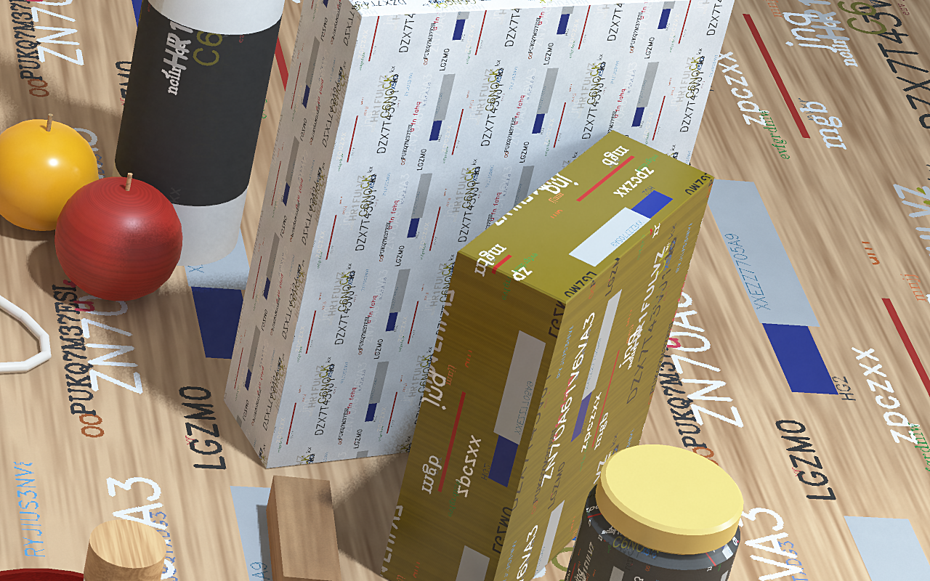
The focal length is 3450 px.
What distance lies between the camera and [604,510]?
5.239ft

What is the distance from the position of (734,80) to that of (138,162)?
49.4 cm

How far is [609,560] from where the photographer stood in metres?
1.596

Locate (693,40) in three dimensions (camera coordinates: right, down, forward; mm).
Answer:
(115, -126, 1738)

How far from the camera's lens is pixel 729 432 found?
6.227 ft

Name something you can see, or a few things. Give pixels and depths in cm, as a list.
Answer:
- box [545, 363]: 162.4 cm

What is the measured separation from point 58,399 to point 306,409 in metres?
0.133

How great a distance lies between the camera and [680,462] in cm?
162.4

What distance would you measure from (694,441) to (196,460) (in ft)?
0.932

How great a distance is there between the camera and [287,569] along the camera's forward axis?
1.681 m

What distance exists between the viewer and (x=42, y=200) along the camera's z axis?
189.2 cm

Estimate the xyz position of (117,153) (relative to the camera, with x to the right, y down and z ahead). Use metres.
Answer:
(-0.193, -0.076, 1.920)

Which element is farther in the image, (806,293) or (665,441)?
(806,293)

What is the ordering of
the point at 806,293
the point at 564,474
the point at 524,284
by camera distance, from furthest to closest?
the point at 806,293, the point at 564,474, the point at 524,284

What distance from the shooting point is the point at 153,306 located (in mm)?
1887

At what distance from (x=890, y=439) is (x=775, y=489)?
0.097 meters

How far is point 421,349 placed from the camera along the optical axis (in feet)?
5.844

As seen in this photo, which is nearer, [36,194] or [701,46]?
[701,46]
